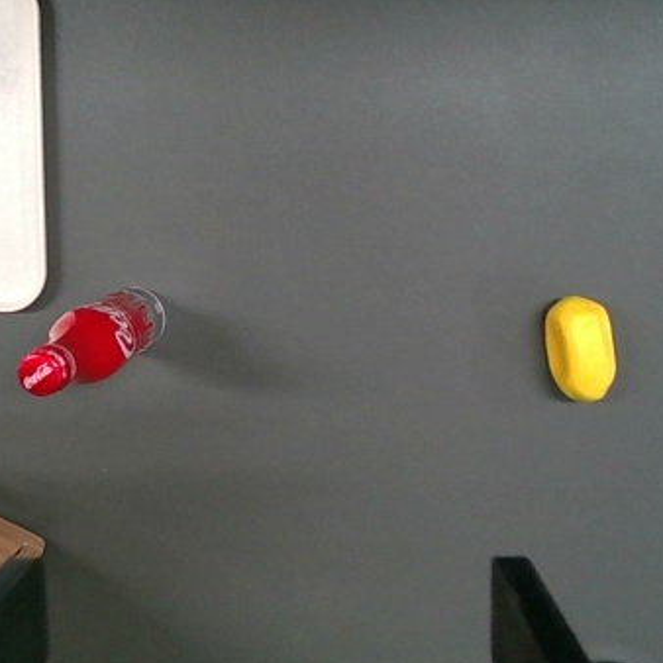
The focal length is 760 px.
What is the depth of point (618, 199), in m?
0.584
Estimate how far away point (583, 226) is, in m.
0.588
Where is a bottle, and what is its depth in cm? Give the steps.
Pixel: (95, 340)
Edge pixels: (76, 308), (105, 379)
Apparent size = sqrt((105 - 76)^2 + (379 - 308)^2) = 77 px
Actual size: about 5.0 cm
Distance from the camera = focal length * actual size / apparent size = 760 * 5.0 / 77 = 49.4 cm
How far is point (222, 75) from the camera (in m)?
0.580
